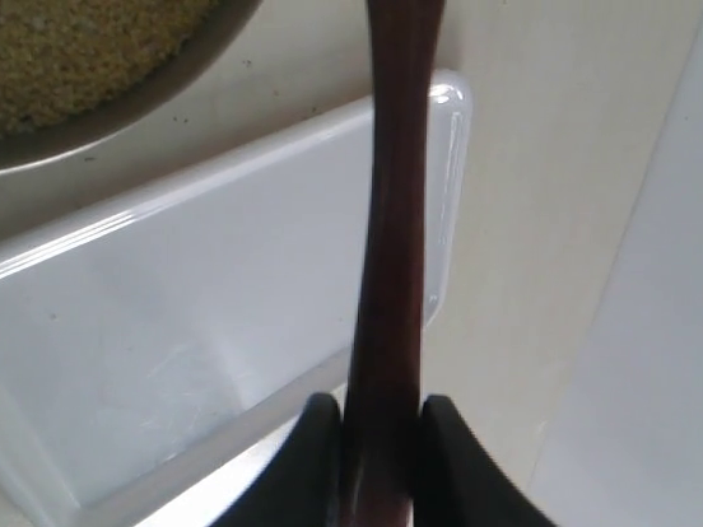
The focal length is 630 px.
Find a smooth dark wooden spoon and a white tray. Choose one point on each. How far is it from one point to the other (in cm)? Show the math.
Smooth dark wooden spoon: pixel (381, 410), depth: about 10.8 cm
White tray: pixel (166, 323), depth: about 28.1 cm
Difference in the image plane: about 9.6 cm
Depth difference = 28.1 - 10.8 = 17.3 cm
Straight-line distance = sqrt(difference in the image plane^2 + depth difference^2) = sqrt(9.6^2 + 17.3^2) = 19.8 cm
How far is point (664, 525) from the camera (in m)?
0.781
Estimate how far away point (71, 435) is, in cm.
28.0
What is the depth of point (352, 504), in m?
0.109
